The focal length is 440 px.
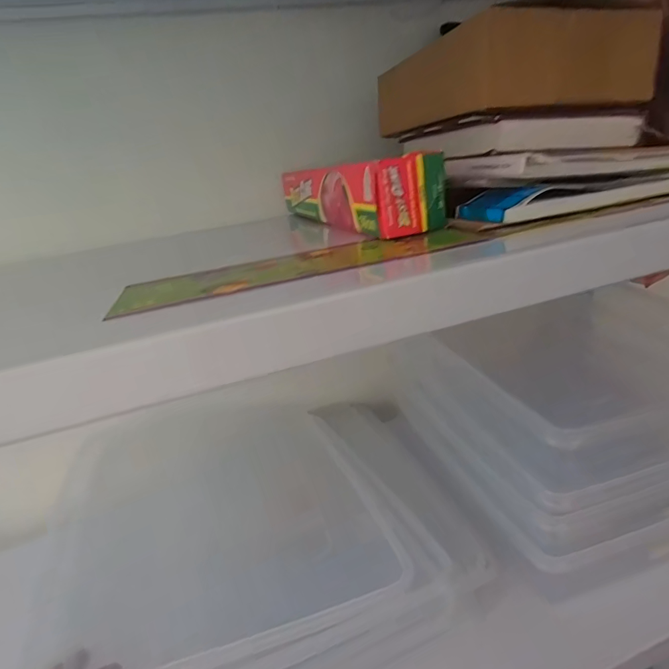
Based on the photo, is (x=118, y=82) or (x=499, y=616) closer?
(x=499, y=616)

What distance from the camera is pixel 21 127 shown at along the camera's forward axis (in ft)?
1.84

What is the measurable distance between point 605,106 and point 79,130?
0.63 metres

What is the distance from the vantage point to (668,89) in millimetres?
525

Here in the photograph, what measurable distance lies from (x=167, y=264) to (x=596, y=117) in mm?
562

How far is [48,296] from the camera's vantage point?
22.33 inches

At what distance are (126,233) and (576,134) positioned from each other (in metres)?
0.57

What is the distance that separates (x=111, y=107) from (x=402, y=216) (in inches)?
21.65

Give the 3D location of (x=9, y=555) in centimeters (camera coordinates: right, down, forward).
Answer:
(-44.3, 30.2, 61.8)

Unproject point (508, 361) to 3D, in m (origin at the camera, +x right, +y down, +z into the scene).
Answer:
(0.315, 0.048, 0.792)

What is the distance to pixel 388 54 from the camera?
0.62m

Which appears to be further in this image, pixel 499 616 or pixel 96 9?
pixel 96 9

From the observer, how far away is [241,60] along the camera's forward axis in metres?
0.65

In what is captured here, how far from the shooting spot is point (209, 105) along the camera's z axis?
0.66 meters

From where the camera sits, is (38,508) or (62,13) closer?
(62,13)

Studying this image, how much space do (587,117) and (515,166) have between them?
108 mm

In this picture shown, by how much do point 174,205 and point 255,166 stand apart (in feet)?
0.45

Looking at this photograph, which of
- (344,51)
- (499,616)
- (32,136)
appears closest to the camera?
(499,616)

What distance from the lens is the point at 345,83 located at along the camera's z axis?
0.65 m

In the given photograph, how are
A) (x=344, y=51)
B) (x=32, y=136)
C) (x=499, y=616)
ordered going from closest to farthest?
(x=499, y=616) < (x=32, y=136) < (x=344, y=51)

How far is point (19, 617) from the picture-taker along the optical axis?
1.995 ft

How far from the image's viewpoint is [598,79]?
0.33 metres

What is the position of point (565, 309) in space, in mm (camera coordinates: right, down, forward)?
(363, -39, 683)
